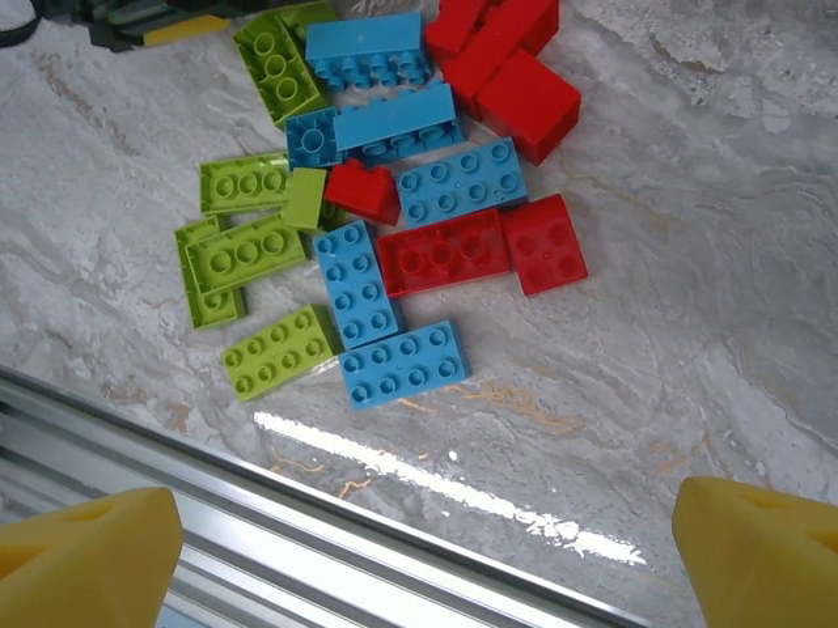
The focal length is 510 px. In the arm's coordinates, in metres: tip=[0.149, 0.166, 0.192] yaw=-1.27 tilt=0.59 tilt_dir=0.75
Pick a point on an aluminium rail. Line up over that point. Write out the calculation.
Aluminium rail: pixel (262, 523)
Where the gripper would land: (520, 407)
Gap right in the image ~ -0.154 m
Gap up in the image ~ -0.072 m
Image right, in the arm's axes = (cos(yaw), sin(yaw)) = (cos(-1.27), sin(-1.27)) = (0.296, -0.955)
Image up, in the arm's axes = (-sin(yaw), cos(yaw)) = (0.955, 0.296)
Move = gap right * image right + gap up * image up = -0.154 * (0.296, -0.955) + (-0.072) * (0.955, 0.296) = (-0.114, 0.126) m
New position = tip + move = (0.149, 0.166) + (-0.114, 0.126) = (0.035, 0.292) m
Distance to move = sqrt((-0.114)**2 + 0.126**2) = 0.170 m
Lined up before the move (within 0.02 m)? 0.170 >= 0.02, so no
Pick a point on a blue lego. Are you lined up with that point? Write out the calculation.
Blue lego: pixel (406, 363)
Where the gripper would land: (520, 407)
Gap right in the image ~ -0.055 m
Gap up in the image ~ 0.024 m
Image right, in the arm's axes = (cos(yaw), sin(yaw)) = (cos(-1.27), sin(-1.27)) = (0.296, -0.955)
Image up, in the arm's axes = (-sin(yaw), cos(yaw)) = (0.955, 0.296)
Move = gap right * image right + gap up * image up = -0.055 * (0.296, -0.955) + 0.024 * (0.955, 0.296) = (0.007, 0.060) m
New position = tip + move = (0.149, 0.166) + (0.007, 0.060) = (0.156, 0.226) m
Distance to move = sqrt(0.007**2 + 0.060**2) = 0.060 m
Lined up (within 0.02 m)? 0.060 >= 0.02, so no
